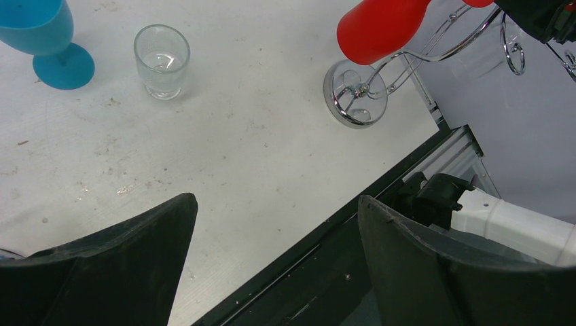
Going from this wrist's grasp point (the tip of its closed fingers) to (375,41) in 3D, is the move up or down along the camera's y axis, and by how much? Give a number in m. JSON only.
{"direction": "up", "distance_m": 0.174}

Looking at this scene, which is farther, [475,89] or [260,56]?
[475,89]

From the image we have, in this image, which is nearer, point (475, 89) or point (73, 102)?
point (73, 102)

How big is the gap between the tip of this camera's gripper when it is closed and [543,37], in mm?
315

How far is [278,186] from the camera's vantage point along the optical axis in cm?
52.5

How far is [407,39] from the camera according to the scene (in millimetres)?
362

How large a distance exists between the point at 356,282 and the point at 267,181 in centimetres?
25.6

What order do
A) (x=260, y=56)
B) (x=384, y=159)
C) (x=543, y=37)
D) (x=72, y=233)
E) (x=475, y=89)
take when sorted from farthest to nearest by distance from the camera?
1. (x=475, y=89)
2. (x=384, y=159)
3. (x=260, y=56)
4. (x=72, y=233)
5. (x=543, y=37)

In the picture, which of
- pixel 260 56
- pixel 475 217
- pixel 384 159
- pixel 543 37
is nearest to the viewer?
pixel 543 37

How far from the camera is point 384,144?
0.631 m

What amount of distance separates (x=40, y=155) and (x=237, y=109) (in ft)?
0.957

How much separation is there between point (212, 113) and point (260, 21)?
0.213 m

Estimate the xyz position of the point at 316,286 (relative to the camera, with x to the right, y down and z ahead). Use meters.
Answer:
(0.053, 0.212, 0.520)

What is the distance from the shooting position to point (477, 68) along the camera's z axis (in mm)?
652

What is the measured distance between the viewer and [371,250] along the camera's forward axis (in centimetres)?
12.4

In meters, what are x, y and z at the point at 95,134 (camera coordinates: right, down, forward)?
(-0.282, -0.048, 0.430)

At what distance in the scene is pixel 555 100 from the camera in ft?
1.890

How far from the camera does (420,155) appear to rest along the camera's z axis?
669 mm

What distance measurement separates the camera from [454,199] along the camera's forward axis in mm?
473

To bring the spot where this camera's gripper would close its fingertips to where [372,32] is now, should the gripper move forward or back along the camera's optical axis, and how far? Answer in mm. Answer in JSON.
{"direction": "forward", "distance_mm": 213}

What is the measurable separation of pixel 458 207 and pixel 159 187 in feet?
1.536

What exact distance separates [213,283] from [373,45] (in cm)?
41.6

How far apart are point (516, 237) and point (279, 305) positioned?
374mm

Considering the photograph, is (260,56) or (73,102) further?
(260,56)

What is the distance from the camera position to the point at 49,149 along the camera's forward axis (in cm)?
40.6

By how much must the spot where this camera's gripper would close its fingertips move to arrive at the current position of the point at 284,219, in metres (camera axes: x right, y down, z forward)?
(0.001, 0.075, 0.370)

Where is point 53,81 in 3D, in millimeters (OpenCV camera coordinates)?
(-335, -123, 417)
